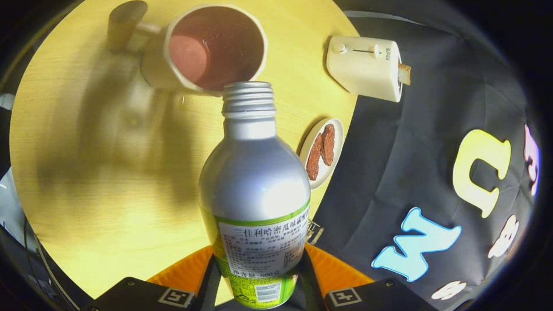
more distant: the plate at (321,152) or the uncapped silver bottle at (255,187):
plate
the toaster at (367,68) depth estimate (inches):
13.0
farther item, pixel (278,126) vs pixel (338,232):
pixel (338,232)
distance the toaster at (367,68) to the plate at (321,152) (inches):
10.3
